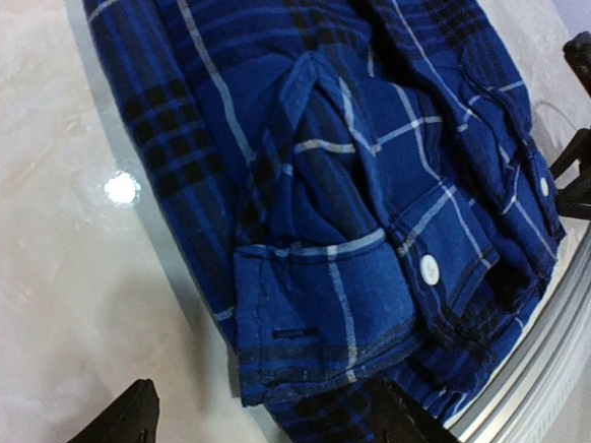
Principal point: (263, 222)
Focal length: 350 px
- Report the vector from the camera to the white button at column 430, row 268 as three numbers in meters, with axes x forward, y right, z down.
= (0.127, 0.067, 0.019)
